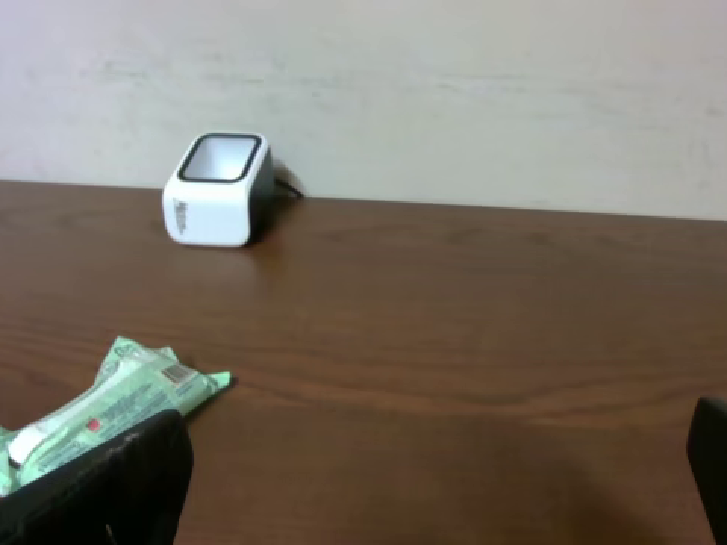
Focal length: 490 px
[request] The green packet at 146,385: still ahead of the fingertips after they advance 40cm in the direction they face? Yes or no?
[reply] No.
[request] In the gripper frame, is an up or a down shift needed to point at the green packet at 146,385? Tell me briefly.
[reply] It's down.
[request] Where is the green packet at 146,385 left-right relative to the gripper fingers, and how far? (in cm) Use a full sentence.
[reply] The lateral shift required before the jaws line up with the green packet at 146,385 is 17.1cm to the left.
